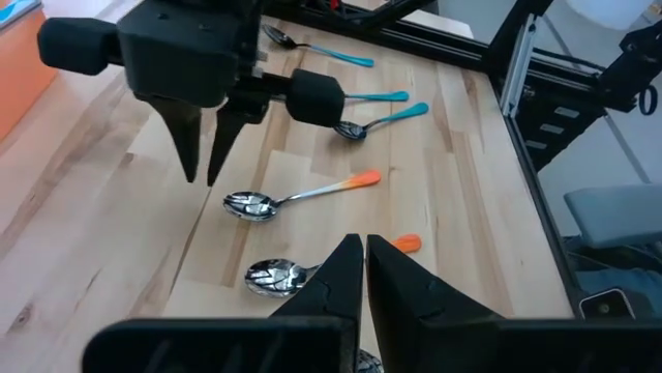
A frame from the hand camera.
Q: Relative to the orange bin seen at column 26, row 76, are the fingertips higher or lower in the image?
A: In the image, the fingertips appear lower than the orange bin seen at column 26, row 76.
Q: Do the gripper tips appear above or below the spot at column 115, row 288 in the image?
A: In the image, the gripper tips are above the spot at column 115, row 288.
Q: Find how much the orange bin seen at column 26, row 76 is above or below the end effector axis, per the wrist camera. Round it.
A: That's 5 centimeters up, gripper frame.
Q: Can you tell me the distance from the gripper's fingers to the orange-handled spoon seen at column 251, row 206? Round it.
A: About 20 centimeters from the orange-handled spoon seen at column 251, row 206.
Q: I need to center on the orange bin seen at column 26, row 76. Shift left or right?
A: It's left for the orange bin seen at column 26, row 76.
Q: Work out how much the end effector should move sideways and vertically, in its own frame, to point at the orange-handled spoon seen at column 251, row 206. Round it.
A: In the end effector's frame, pointing the fingers straight at the orange-handled spoon seen at column 251, row 206 calls for a shift of 8 centimeters left and 6 centimeters down.
